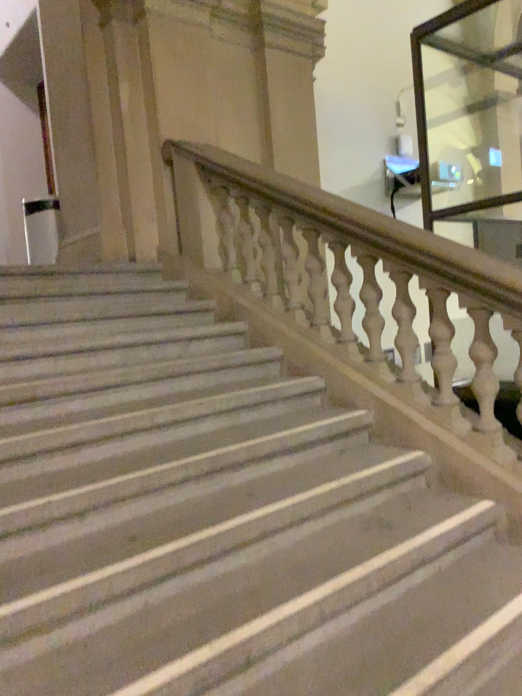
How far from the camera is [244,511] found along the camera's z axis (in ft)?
6.70

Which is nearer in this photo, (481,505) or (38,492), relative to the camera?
(38,492)

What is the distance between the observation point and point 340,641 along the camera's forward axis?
5.54ft

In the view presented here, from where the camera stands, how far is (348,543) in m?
2.00

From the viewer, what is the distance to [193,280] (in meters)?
3.93

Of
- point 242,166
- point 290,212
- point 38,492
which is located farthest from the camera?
point 242,166

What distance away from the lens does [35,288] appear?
352 centimetres

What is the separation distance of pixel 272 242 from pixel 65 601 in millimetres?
2418

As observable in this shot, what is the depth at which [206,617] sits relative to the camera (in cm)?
160

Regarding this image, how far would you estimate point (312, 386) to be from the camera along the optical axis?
9.70 feet

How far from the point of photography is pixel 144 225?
4254 mm

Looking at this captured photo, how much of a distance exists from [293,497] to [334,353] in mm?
1106

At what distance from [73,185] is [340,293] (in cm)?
260

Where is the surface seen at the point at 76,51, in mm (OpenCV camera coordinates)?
(-1382, -2173, 4348)

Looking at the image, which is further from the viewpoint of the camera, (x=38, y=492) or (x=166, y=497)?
(x=166, y=497)

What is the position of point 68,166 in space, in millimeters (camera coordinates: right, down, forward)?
(-1534, -1396, 4621)

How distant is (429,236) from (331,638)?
1.73 metres

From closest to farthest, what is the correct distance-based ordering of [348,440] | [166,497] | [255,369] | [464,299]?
[166,497] < [464,299] < [348,440] < [255,369]

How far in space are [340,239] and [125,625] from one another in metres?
2.11

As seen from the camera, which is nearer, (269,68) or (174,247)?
(174,247)

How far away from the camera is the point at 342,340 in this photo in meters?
3.15

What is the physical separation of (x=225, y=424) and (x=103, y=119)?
9.00 ft

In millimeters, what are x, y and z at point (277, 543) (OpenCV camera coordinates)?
(62, 715, 2031)
